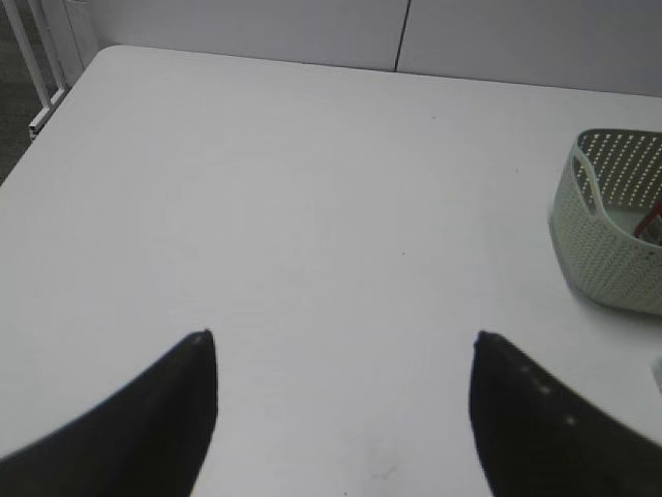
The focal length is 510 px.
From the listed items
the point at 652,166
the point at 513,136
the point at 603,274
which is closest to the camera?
the point at 603,274

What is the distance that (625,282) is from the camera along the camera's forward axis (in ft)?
1.242

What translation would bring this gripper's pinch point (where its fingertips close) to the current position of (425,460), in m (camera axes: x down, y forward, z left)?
(0.111, 0.208, -0.058)

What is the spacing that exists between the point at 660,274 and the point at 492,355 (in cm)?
32.2

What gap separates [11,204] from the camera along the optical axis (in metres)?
0.473

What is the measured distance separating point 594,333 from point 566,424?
1.187 feet

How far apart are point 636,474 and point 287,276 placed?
36.8 centimetres

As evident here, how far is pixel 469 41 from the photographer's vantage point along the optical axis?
25.17 inches

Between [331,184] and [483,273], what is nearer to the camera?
[483,273]

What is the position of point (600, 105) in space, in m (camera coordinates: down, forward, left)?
(-0.157, 0.636, -0.333)

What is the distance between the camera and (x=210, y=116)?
580 millimetres

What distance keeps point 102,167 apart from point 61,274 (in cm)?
13.6

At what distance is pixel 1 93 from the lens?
1816mm

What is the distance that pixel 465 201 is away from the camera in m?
0.497

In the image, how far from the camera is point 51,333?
1.261 ft

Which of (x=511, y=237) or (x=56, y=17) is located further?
(x=56, y=17)

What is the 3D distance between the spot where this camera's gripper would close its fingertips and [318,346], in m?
0.266

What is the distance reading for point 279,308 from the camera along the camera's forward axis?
0.404 meters

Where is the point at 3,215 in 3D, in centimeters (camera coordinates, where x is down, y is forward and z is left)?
(-1.4, 46.4, 29.6)

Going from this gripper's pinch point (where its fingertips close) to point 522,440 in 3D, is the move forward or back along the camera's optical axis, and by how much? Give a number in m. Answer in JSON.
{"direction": "back", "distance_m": 0.028}

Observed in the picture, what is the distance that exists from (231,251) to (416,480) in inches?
9.16

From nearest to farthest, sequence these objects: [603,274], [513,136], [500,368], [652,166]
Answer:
1. [500,368]
2. [603,274]
3. [652,166]
4. [513,136]

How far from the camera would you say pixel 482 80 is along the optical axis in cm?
67.1

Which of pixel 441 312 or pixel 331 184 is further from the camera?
pixel 331 184

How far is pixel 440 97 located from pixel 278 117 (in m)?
0.202

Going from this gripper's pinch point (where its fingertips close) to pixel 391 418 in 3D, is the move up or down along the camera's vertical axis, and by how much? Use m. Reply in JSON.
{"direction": "down", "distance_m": 0.091}

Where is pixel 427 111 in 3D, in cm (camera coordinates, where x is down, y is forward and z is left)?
(-14.3, 60.6, -11.5)
